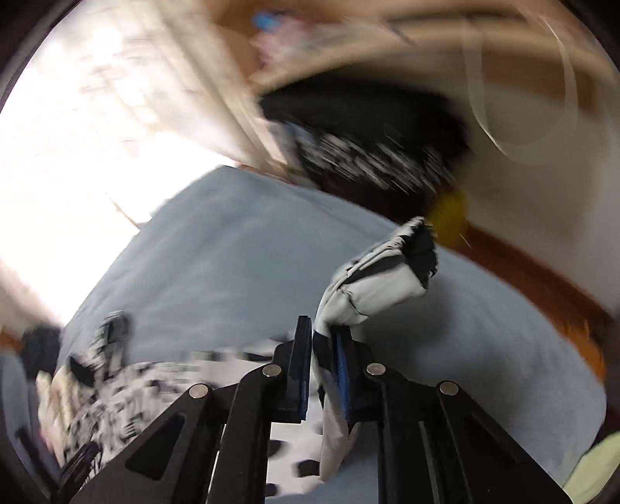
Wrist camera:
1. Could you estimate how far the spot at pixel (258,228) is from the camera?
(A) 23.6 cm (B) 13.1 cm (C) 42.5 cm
C
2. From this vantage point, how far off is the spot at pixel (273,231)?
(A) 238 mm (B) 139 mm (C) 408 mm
C
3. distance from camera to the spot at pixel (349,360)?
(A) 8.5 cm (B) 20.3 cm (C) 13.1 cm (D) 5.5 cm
A
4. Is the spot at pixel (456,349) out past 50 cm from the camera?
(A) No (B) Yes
A
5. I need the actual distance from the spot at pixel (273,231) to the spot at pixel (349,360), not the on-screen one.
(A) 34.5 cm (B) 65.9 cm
A
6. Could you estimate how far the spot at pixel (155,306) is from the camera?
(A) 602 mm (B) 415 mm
B
